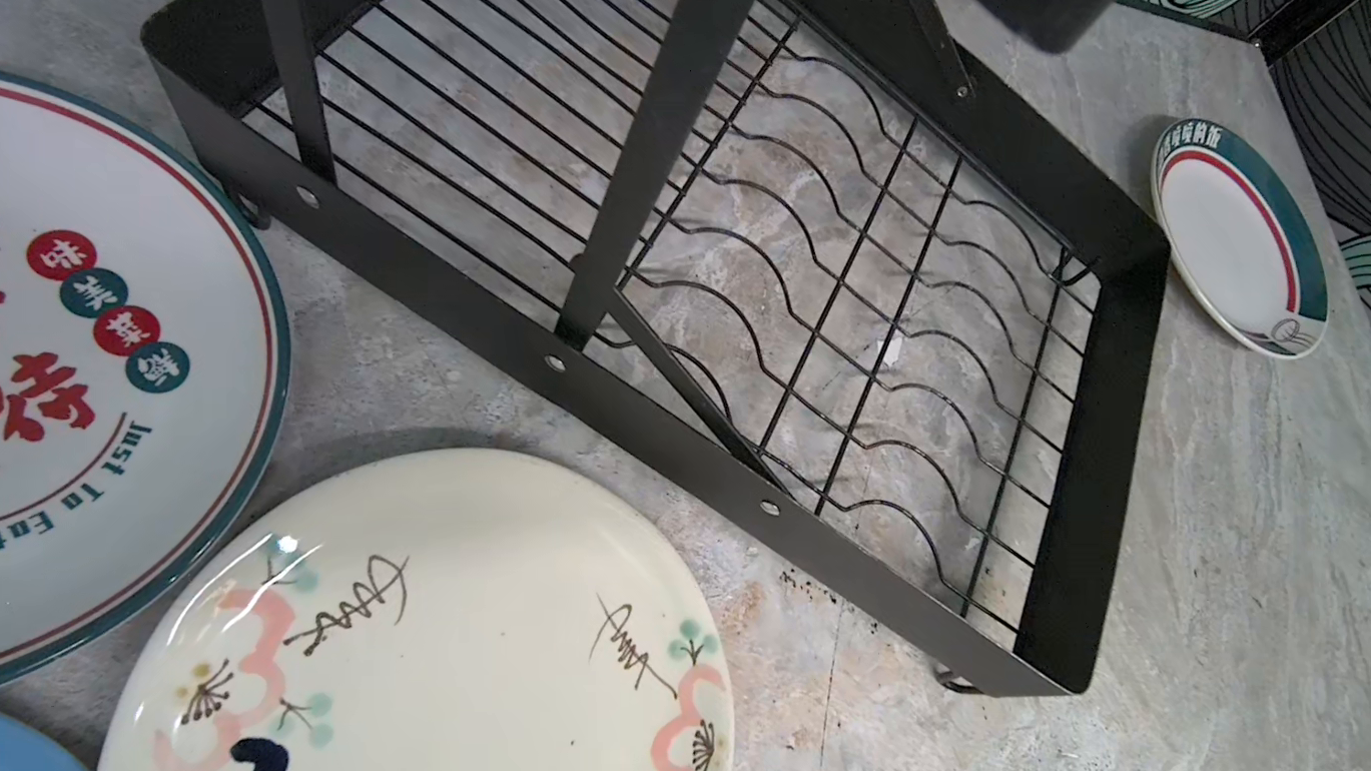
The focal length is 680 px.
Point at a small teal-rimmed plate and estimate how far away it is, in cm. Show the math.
Location: (1224, 206)
Edges: (1173, 125), (1304, 355)
Apparent size = sqrt((1304 - 1173)^2 + (355 - 125)^2) = 265 px
Real size: about 20.1 cm
Distance = focal length * real size / apparent size = 680 * 20.1 / 265 = 51.6 cm
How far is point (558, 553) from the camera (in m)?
0.279
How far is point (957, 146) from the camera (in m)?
0.416
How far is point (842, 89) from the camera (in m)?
0.413
